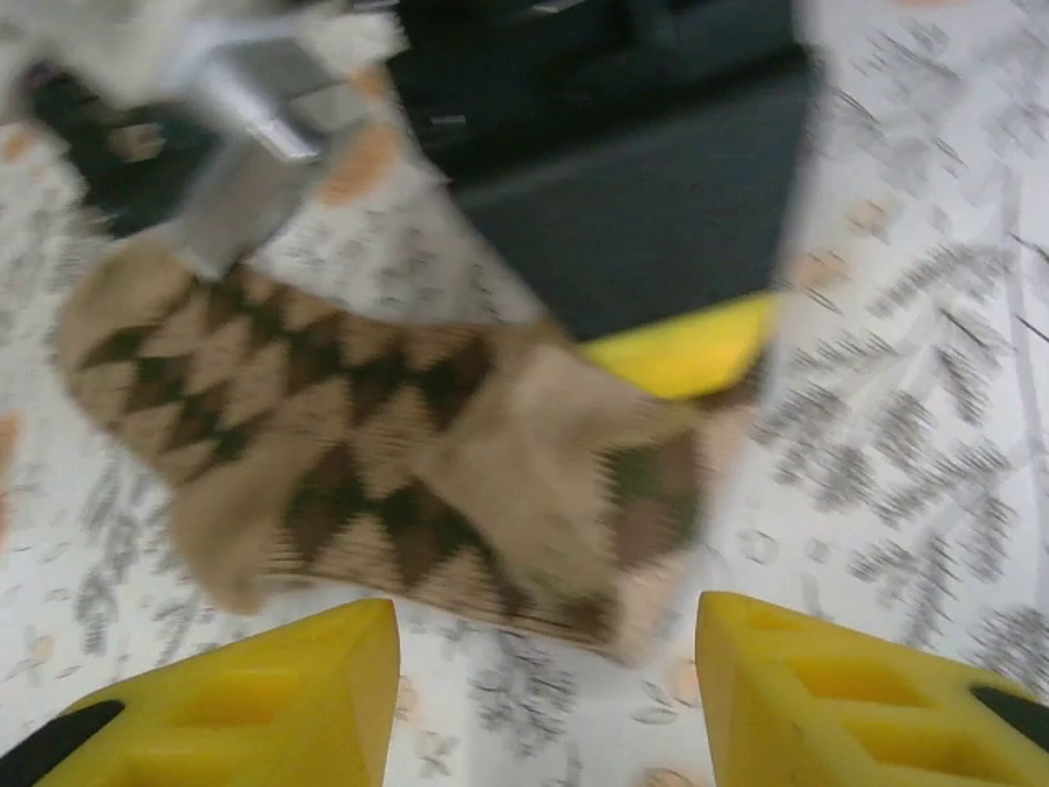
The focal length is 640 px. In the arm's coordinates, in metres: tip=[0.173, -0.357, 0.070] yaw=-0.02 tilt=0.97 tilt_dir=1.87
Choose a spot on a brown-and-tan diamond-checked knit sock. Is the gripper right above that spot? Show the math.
Brown-and-tan diamond-checked knit sock: pixel (461, 468)
Going straight down, the gripper lands at: (645, 650)
Offset right in the picture ≈ -0.040 m
Offset up in the picture ≈ 0.043 m
Picture right, in the arm's axes = (cos(yaw), sin(yaw)) = (cos(-0.02), sin(-0.02)) = (1.000, -0.020)
Picture up, in the arm's axes = (-sin(yaw), cos(yaw)) = (0.020, 1.000)
Move = offset right * picture right + offset up * picture up = -0.040 * (1.000, -0.020) + 0.043 * (0.020, 1.000) = (-0.039, 0.044) m
New position = tip + move = (0.173, -0.357) + (-0.039, 0.044) = (0.134, -0.313) m
Length of the move = sqrt((-0.039)^2 + 0.044^2) = 0.059 m
Lined up (within 0.02 m)? 0.059 >= 0.02, so no
